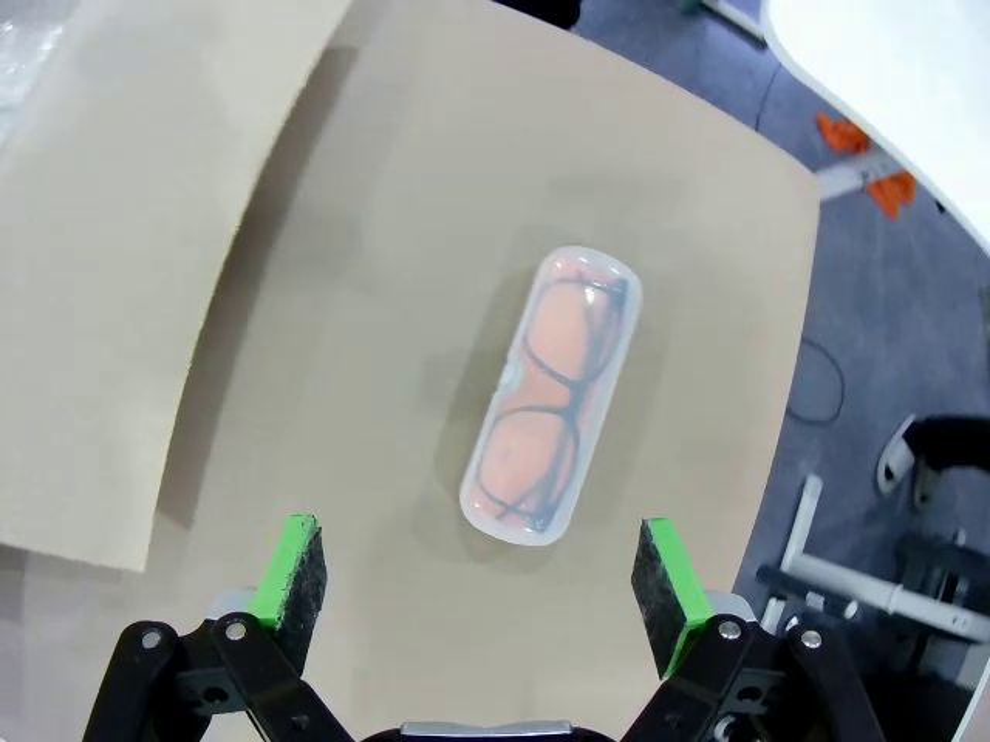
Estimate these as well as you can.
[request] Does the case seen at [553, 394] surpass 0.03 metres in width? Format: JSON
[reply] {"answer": true}
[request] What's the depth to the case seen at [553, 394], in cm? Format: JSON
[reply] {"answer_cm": 31.6}
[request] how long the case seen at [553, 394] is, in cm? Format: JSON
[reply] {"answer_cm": 17.5}
